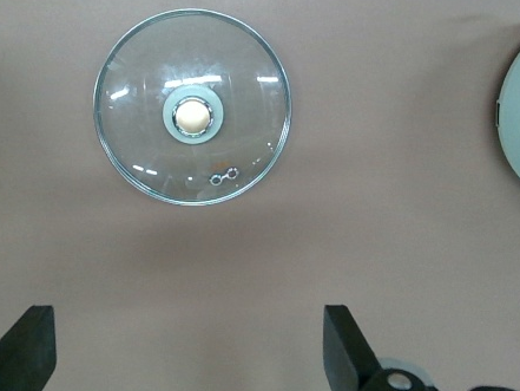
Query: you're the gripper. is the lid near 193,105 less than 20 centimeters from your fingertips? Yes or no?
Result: No
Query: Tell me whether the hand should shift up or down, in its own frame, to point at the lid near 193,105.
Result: Up
